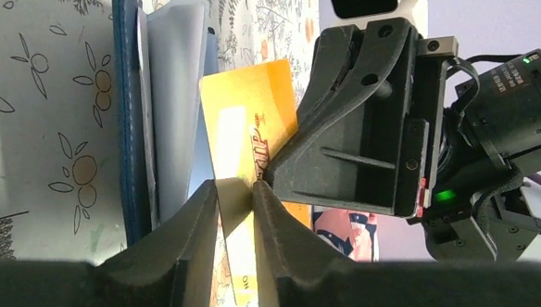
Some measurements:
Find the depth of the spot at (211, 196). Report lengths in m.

0.125m.

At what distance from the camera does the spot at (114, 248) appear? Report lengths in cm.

16.1cm.

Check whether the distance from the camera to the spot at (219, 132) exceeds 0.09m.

Yes.

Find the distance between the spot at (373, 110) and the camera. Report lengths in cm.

20.9cm.

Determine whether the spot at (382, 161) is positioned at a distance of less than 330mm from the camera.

Yes.

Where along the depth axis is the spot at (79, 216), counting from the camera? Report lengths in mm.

142mm.

